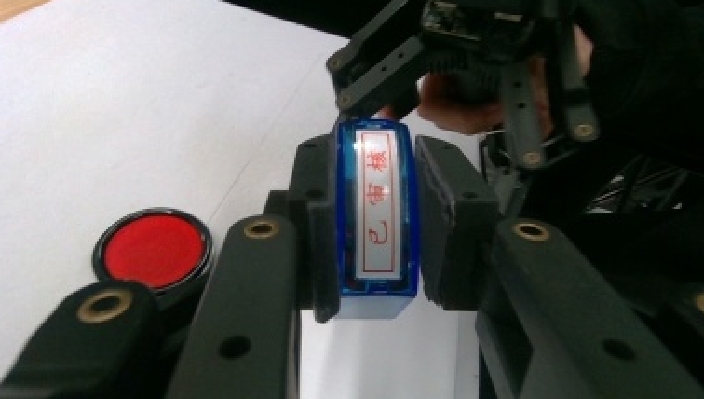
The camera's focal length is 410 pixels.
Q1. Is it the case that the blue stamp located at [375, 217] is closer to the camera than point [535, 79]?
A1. Yes.

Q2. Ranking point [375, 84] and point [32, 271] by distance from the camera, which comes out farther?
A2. That's point [32, 271].

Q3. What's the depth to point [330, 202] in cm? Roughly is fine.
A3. Close to 8 cm.

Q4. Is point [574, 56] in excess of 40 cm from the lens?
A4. No.

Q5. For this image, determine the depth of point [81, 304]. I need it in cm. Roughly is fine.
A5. 6 cm or so.

